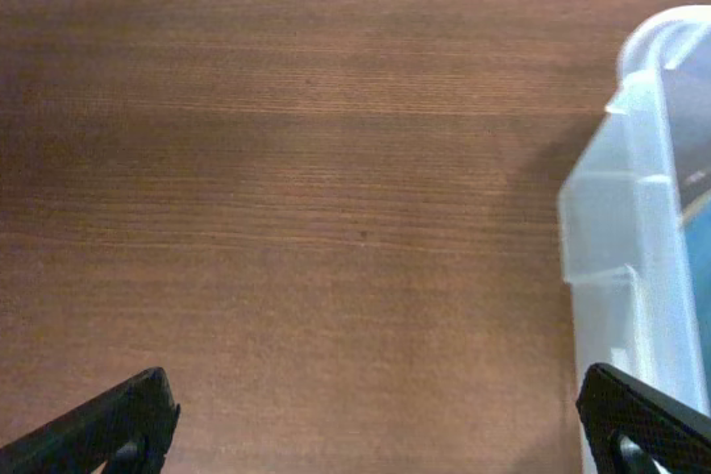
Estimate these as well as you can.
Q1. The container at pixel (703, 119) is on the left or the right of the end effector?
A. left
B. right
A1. B

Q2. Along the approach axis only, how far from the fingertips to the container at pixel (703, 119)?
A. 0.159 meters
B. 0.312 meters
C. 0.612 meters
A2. A

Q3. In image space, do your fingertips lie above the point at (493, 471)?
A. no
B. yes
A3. B

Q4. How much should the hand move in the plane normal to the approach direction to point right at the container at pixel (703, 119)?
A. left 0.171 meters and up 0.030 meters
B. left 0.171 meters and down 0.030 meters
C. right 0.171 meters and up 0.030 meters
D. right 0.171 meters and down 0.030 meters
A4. C

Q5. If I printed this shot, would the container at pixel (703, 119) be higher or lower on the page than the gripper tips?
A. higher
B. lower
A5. A

